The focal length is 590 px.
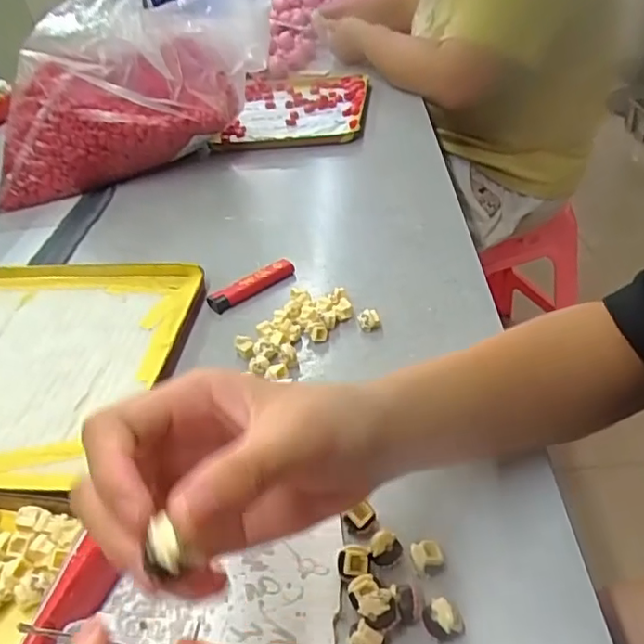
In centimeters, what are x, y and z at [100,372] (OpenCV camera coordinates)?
(-16.2, 3.7, 43.3)

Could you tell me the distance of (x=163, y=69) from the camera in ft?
1.933

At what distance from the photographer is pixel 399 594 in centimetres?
27.2

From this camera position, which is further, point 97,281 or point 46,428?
point 97,281

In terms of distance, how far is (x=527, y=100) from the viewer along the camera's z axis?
3.238ft

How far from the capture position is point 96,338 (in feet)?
1.514

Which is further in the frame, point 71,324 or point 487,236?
point 487,236

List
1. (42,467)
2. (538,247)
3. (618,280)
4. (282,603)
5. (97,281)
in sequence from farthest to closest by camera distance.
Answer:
(618,280) > (538,247) > (97,281) > (42,467) > (282,603)

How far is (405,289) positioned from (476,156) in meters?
0.561

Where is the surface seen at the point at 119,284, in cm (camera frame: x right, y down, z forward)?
(-17.7, -3.3, 51.5)

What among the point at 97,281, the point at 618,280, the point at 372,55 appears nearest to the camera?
the point at 97,281

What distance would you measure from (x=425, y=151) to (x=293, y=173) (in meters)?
0.192

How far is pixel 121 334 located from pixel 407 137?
48.9cm

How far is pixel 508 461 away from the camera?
0.315 m

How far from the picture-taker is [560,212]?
42.45 inches

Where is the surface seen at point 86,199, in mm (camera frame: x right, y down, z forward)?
(-278, -145, 692)

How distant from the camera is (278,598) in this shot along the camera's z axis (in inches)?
11.33

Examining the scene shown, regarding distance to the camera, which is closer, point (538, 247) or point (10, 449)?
point (10, 449)

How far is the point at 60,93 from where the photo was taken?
2.018 ft

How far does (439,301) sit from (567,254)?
0.785m

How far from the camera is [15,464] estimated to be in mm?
369

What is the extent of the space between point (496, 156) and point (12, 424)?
2.632 feet

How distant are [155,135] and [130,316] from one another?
0.899ft
